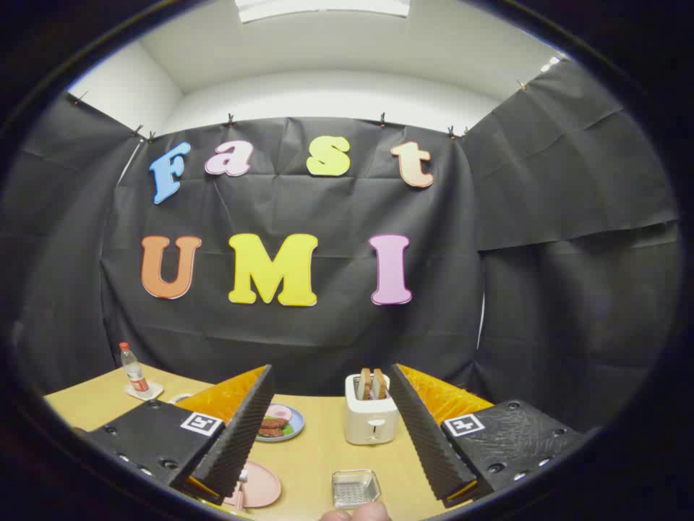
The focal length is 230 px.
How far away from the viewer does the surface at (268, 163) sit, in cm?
Somewhere near 93.1 cm.
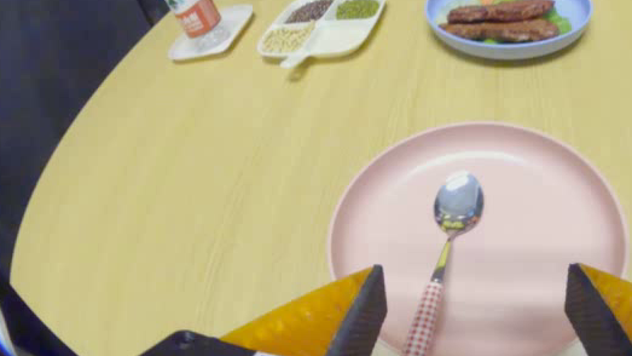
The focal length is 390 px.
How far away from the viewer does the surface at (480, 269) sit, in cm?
Somewhere near 24.0 cm.
